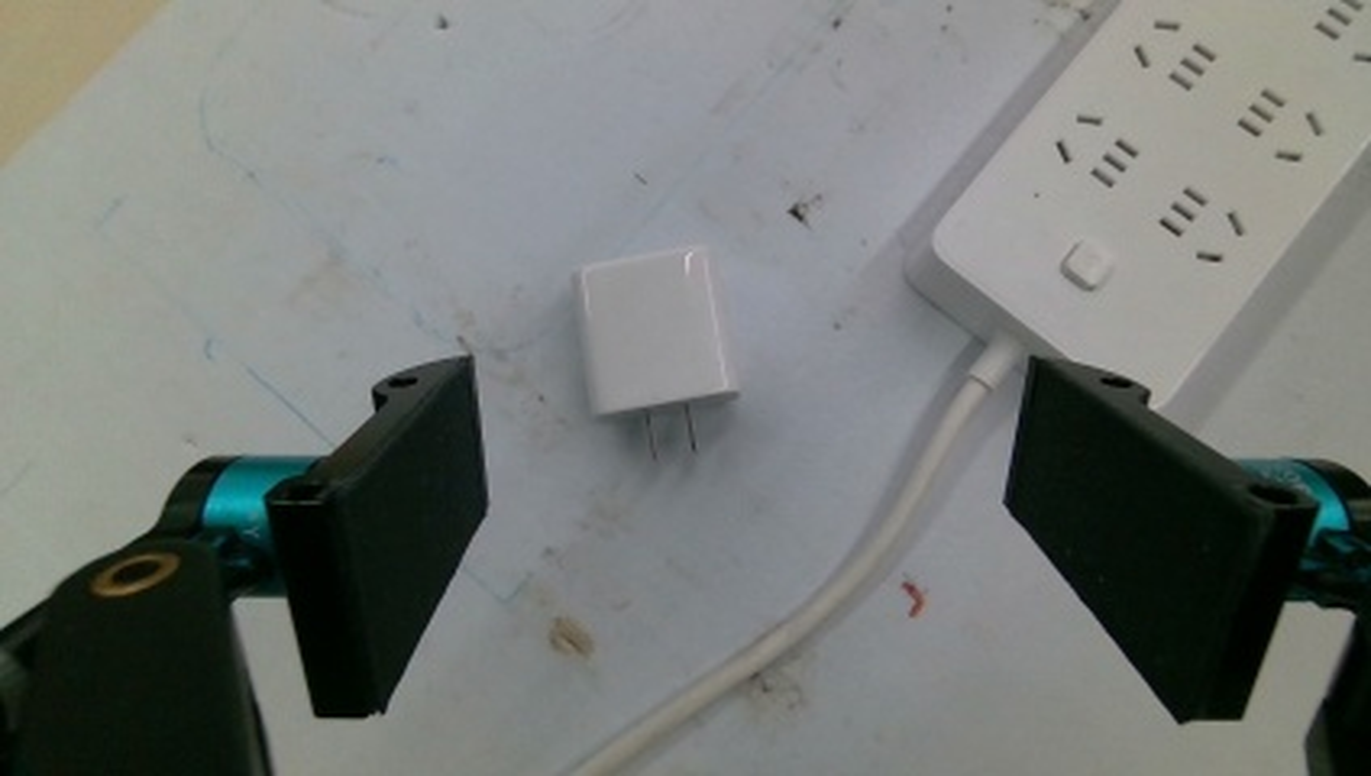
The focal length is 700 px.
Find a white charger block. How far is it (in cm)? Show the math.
Location: (648, 299)
Endpoints: (641, 255), (665, 402)
Size in pixels = sqrt((665 - 641)^2 + (402 - 255)^2) = 149 px
Physical size ≈ 4.7 cm
Distance from the camera = focal length * physical size / size in pixels = 700 * 4.7 / 149 = 22.1 cm
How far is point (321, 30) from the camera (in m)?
0.268
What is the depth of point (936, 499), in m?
0.233
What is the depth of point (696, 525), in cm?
23.5
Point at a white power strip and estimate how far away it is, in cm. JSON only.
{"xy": [1117, 234], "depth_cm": 21.4}
